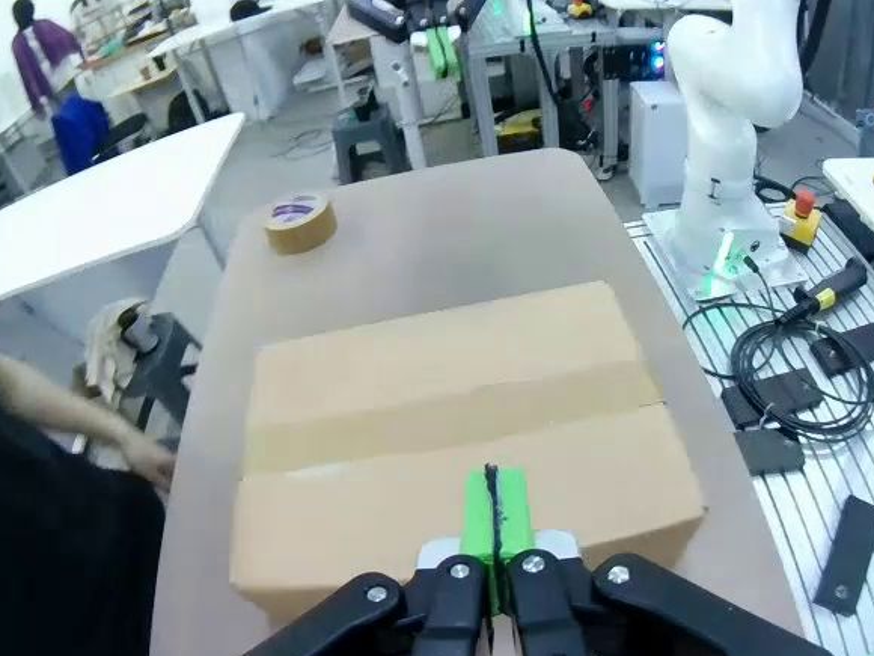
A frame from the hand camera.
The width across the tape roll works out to 0.105 m.
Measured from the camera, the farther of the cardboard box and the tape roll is the tape roll.
